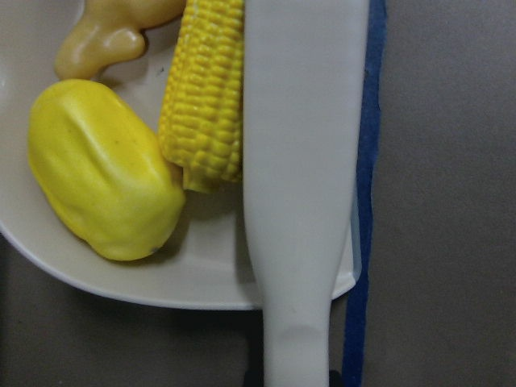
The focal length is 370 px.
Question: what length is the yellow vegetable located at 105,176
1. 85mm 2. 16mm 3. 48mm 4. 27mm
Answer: 1

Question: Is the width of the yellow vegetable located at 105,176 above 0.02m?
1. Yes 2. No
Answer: 1

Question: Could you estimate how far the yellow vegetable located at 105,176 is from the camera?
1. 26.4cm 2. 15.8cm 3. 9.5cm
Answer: 2

